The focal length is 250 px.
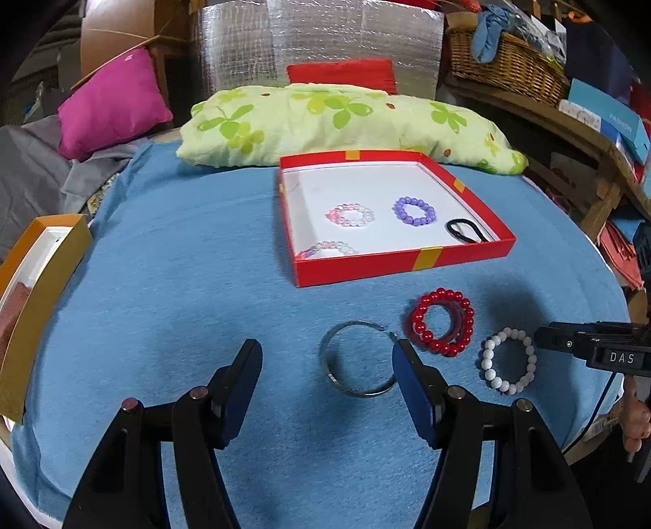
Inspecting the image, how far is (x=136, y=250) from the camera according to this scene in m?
0.27

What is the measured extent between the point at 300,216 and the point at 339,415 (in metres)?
0.22

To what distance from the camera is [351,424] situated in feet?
0.49

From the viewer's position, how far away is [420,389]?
0.253 feet

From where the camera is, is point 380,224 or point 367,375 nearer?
point 367,375

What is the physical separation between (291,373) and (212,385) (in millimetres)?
101

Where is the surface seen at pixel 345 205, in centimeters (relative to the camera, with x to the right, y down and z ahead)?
(2.5, -9.1, 30.1)

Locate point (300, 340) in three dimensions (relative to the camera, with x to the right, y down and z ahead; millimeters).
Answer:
(-19, 48, 189)

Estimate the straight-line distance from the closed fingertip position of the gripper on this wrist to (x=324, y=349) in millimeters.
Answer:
58

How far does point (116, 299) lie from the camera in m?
0.21

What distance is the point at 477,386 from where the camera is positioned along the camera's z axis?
0.16m

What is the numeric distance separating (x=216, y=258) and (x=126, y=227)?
8.95 inches

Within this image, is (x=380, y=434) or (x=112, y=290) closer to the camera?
(x=380, y=434)

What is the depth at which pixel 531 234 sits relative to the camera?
0.30 meters

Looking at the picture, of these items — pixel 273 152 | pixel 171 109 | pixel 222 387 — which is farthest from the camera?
pixel 171 109

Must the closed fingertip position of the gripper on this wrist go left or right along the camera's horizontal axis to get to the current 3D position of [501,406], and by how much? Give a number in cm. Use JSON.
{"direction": "right", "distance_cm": 6.4}

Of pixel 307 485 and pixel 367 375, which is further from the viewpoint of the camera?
pixel 367 375

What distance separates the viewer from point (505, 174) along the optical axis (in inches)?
18.27

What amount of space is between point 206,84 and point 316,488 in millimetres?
1187

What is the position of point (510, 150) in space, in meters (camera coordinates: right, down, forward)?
(0.487, -0.339, 0.456)

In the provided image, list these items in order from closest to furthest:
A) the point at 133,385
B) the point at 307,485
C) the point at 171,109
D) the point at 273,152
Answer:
1. the point at 307,485
2. the point at 133,385
3. the point at 273,152
4. the point at 171,109

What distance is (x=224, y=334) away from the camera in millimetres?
191

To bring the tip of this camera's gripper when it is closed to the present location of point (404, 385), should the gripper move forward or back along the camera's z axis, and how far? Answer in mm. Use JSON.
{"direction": "back", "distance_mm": 36}

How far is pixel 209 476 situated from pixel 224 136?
0.46m

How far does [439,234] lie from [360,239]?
0.10 meters

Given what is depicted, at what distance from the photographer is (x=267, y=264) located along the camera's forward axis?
24.4 cm

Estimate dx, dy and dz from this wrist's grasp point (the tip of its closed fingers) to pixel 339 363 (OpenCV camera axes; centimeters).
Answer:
(1.1, 2.8, 4.7)
